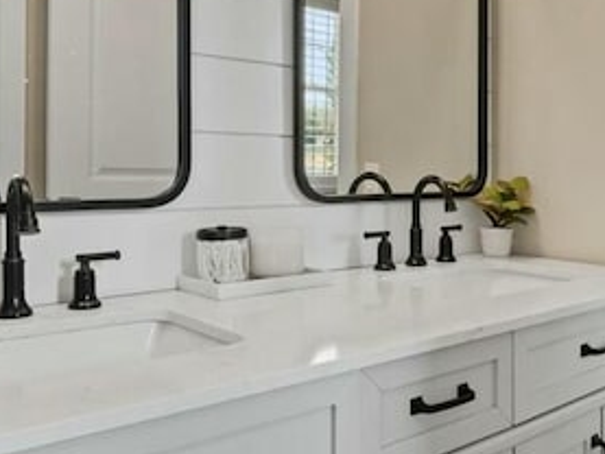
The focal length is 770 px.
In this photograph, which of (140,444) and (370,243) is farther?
(370,243)

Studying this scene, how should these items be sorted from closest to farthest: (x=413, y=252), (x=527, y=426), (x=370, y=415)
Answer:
(x=370, y=415) → (x=527, y=426) → (x=413, y=252)

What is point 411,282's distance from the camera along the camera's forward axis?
170cm

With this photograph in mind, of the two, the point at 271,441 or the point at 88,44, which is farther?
the point at 88,44

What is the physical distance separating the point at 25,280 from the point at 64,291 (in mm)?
83

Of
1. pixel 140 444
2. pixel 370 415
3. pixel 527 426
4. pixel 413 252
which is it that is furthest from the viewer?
pixel 413 252

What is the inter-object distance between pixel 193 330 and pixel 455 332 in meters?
0.42

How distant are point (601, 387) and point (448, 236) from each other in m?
0.61

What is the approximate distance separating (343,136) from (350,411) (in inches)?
35.7

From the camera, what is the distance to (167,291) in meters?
1.53

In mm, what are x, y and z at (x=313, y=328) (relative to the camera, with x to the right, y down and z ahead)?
(20, 151, 1170)

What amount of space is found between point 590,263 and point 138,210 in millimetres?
1086

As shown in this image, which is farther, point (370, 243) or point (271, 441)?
point (370, 243)

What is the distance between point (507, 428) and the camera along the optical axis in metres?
1.26

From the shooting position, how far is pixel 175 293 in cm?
151

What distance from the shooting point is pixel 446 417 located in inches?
45.7

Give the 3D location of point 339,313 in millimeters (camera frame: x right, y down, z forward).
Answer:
(65, 142, 1296)

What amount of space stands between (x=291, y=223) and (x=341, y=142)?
0.77 feet

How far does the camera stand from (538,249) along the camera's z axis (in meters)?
1.99

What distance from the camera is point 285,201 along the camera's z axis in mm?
1727

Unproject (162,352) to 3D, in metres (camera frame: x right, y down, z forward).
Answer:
(-0.22, 0.20, 1.31)

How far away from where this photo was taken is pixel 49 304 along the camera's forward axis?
140 cm

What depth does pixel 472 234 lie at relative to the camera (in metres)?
2.09
